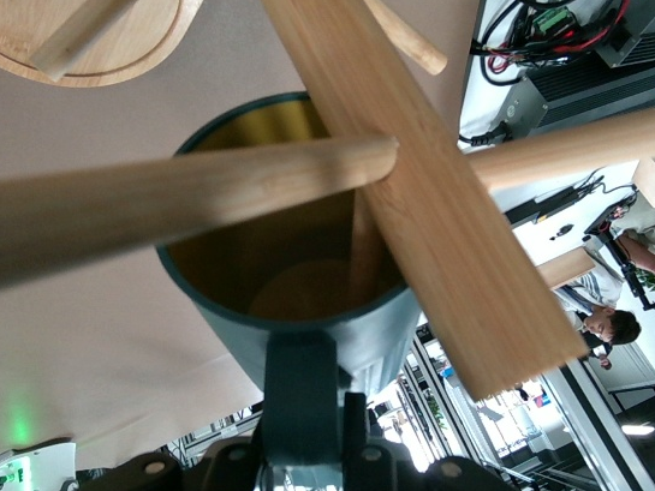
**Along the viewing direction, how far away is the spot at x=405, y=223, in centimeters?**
From where the picture was taken, the spot at x=405, y=223 is about 9.5 cm away.

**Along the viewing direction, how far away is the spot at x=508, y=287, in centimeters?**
From where the picture was taken, the spot at x=508, y=287 is about 8.5 cm away.

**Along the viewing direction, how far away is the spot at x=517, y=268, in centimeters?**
From where the picture was taken, the spot at x=517, y=268 is about 8.5 cm away.

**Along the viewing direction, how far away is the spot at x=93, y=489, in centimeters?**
From where the picture was taken, the spot at x=93, y=489 is about 10.2 cm away.

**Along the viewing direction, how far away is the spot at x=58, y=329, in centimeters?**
From where the picture was taken, the spot at x=58, y=329 is about 62.5 cm away.

